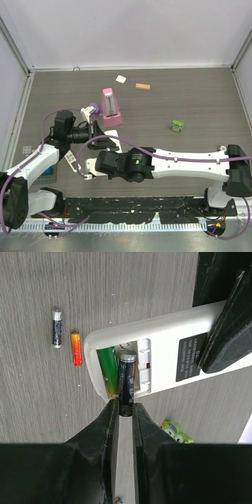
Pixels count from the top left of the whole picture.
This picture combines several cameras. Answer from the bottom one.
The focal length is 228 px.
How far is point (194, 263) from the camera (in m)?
0.31
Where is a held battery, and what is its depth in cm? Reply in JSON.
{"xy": [126, 374], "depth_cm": 13.0}
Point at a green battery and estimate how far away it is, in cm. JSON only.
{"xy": [105, 369], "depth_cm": 12.8}
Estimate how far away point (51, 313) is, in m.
0.25
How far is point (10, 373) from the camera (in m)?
0.25
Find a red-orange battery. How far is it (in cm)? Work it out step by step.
Pixel: (76, 348)
Opposite edges: (75, 330), (78, 366)
Span in pixels = √((78 − 75)² + (366 − 330)²) = 36 px
True span ≈ 4.4 cm
Distance = focal length × true span / span in pixels = 228 × 4.4 / 36 = 27.9 cm
